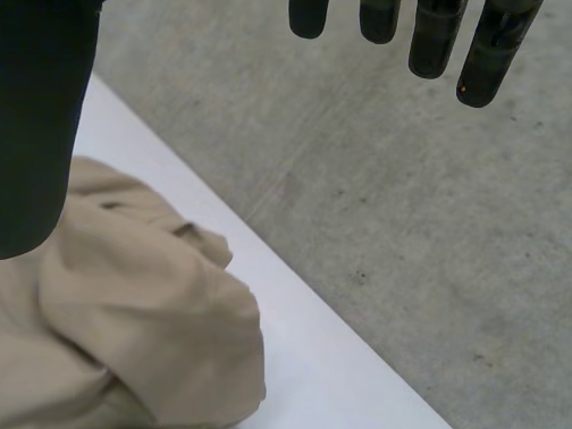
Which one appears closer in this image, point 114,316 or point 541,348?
point 114,316

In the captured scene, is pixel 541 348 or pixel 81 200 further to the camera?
pixel 541 348

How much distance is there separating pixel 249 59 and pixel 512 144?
1.422ft

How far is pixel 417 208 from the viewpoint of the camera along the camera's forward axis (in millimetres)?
662

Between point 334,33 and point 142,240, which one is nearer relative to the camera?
point 142,240

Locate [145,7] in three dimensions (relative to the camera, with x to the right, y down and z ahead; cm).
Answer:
(-26.3, -38.9, 83.0)

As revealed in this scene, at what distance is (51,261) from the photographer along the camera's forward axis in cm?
33.1

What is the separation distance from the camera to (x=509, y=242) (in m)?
0.61

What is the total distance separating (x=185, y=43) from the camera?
2.629 ft

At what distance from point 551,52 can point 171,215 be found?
531mm

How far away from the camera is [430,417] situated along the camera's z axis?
2.160ft

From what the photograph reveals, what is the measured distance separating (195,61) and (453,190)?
0.49 meters

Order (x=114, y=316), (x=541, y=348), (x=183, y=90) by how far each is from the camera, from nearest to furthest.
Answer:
(x=114, y=316) → (x=541, y=348) → (x=183, y=90)

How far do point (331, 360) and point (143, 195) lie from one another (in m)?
0.38

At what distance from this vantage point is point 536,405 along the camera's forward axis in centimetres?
61.8

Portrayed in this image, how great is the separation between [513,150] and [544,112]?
2.37 inches

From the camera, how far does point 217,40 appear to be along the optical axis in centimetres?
77.4

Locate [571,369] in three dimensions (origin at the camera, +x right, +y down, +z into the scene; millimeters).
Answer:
(383, 208, 596)

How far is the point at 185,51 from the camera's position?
2.633 ft

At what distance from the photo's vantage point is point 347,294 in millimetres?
717

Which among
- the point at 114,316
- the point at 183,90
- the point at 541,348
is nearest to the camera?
the point at 114,316

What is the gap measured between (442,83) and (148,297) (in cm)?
51.4

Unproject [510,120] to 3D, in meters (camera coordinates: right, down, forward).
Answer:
(0.305, -0.127, 0.601)
